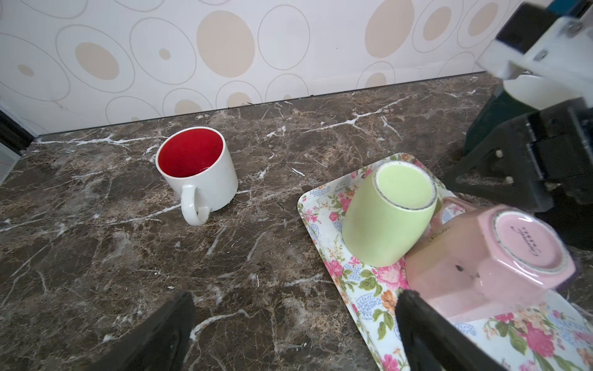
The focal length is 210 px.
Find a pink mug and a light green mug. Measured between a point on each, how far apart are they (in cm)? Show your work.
Pink mug: pixel (486, 263), depth ≈ 15.5 cm
Light green mug: pixel (392, 206), depth ≈ 18.2 cm
Difference across the image ≈ 6.9 cm
Depth difference = 18.2 - 15.5 = 2.7 cm
Straight-line distance = √(difference across the image² + depth difference²) = √(6.9² + 2.7²) = 7.4 cm
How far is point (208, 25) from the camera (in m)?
0.363
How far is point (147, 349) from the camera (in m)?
0.067
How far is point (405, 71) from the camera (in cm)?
51.1
